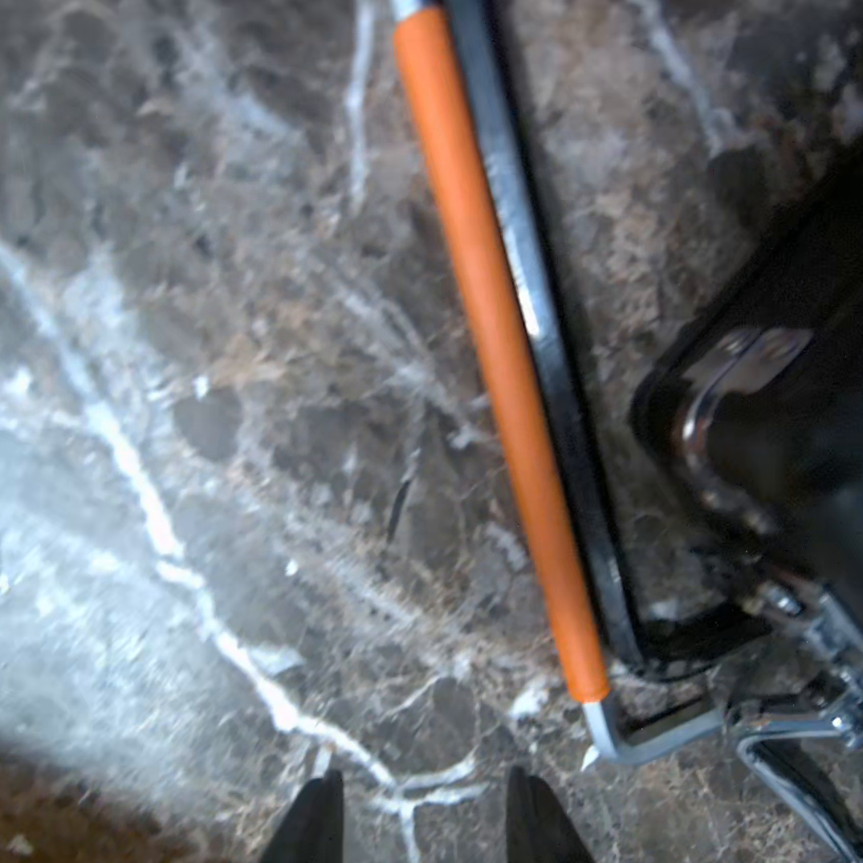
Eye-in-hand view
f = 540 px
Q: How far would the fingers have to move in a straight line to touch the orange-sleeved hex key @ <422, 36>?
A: That's about 0.134 m.
